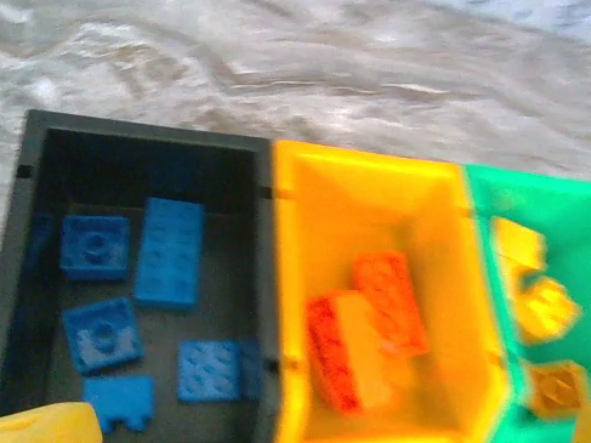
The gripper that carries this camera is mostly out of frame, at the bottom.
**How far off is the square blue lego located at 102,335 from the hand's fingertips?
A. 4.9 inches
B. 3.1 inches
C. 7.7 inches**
C.

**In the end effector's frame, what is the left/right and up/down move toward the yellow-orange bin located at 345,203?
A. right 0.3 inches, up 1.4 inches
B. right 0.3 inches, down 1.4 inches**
B.

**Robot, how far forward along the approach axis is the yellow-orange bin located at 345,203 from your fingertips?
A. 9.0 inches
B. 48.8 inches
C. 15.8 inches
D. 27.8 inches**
A.

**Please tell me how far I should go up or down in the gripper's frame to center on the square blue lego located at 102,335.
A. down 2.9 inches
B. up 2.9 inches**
A.

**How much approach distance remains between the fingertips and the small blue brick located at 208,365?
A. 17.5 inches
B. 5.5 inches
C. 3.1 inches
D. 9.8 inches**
B.

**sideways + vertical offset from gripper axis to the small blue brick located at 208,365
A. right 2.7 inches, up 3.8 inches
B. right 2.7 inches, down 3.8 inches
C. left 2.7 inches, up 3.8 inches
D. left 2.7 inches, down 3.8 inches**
D.

